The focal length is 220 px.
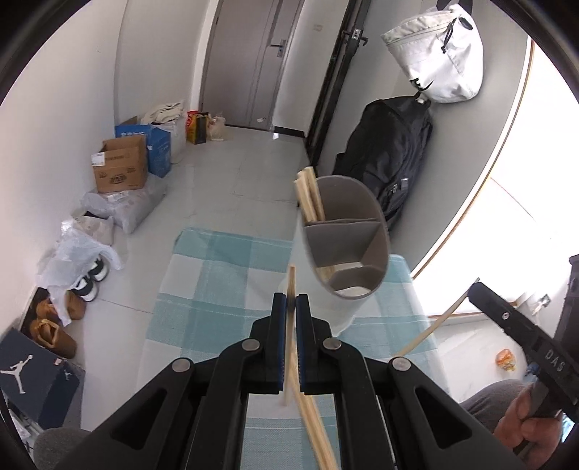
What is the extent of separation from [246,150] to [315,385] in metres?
1.91

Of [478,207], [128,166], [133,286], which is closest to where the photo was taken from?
[478,207]

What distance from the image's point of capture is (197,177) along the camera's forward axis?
1.28 metres

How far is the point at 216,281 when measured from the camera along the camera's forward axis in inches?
12.20

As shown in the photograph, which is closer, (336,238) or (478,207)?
(336,238)

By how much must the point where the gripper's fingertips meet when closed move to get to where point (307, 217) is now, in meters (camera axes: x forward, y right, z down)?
(0.090, 0.019, -0.063)

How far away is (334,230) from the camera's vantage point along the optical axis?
0.771 ft

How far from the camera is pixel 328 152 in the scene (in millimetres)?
1359

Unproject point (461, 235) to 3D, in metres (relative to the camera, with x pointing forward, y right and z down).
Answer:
(0.416, 0.412, -0.026)

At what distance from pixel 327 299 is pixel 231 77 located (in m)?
2.53

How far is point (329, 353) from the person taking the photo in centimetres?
7.2

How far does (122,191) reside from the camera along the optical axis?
82.6 centimetres

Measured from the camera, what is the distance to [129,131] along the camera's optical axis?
0.85 m

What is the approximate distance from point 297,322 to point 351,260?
204mm

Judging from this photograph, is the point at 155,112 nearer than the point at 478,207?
No

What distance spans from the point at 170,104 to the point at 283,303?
1527 millimetres

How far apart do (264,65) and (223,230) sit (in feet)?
6.41

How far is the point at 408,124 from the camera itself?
400mm

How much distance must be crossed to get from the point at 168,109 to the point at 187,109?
108.3 cm

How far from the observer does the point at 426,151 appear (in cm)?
45.8

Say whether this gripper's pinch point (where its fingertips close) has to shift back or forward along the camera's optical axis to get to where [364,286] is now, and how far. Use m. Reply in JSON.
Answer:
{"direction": "forward", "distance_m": 0.111}

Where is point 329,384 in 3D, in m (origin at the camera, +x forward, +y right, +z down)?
(0.065, 0.014, 0.047)

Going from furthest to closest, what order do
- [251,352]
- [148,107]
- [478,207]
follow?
[148,107]
[478,207]
[251,352]

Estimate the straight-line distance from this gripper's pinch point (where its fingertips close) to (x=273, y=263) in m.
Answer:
0.23

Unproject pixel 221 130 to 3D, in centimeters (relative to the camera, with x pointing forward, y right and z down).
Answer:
(176.5, -61.2, -105.4)

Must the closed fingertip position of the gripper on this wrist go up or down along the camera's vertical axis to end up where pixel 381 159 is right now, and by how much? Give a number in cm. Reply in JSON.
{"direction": "up", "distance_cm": 23.7}

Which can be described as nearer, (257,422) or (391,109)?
(257,422)
